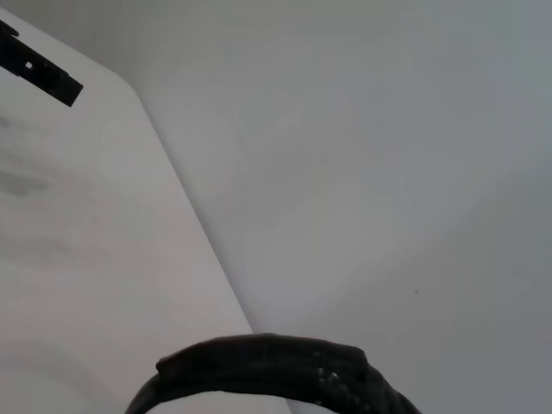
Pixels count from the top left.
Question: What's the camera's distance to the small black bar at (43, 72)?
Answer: About 0.351 m

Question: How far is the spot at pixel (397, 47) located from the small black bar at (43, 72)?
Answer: About 0.324 m

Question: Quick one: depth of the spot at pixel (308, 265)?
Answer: About 0.525 m

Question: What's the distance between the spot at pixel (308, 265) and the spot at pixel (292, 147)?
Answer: About 0.130 m

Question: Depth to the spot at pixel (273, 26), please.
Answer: About 0.617 m

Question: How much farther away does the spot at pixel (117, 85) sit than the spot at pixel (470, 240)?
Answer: About 0.266 m

